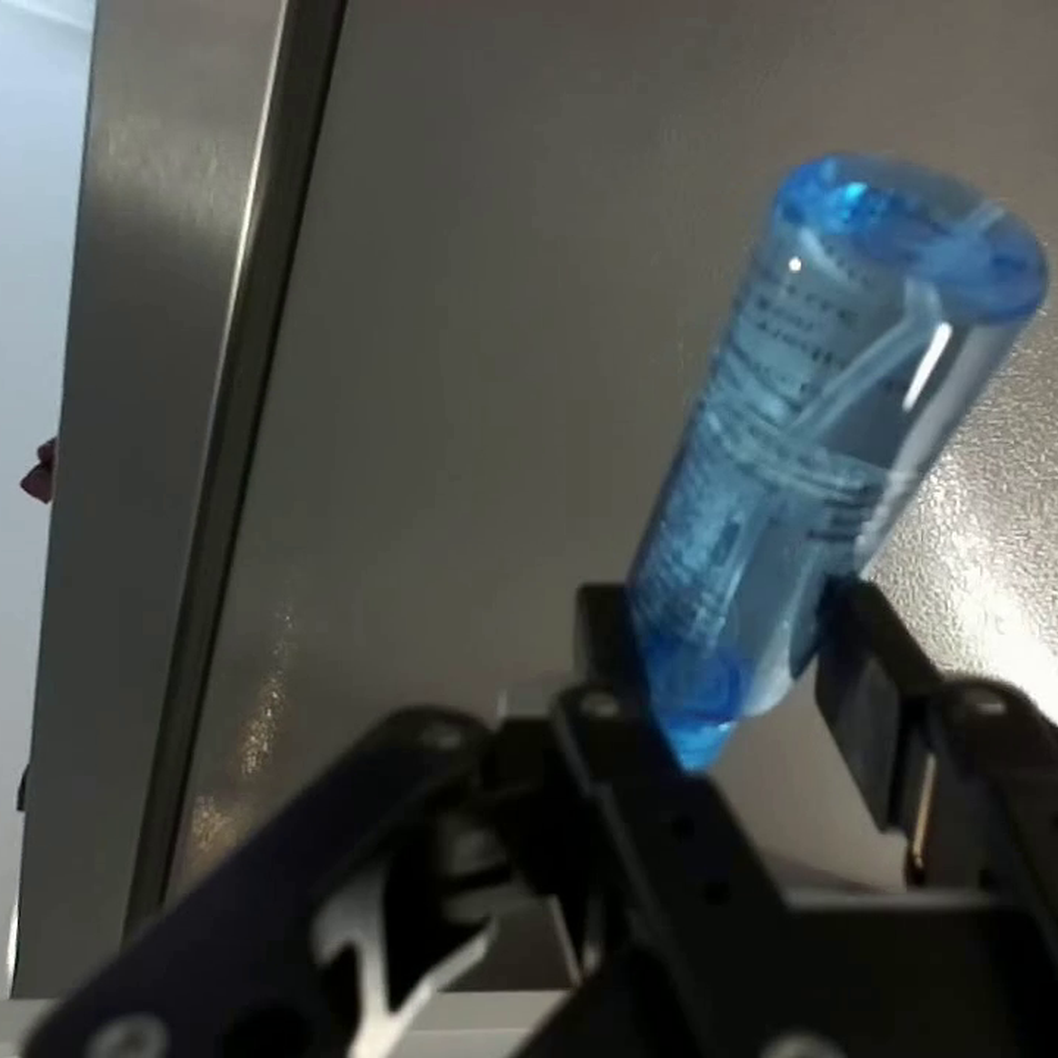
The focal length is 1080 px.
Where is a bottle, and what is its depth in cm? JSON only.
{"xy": [813, 428], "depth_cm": 13.4}
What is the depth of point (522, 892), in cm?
12.2
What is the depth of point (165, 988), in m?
0.084
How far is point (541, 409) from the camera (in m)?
0.438
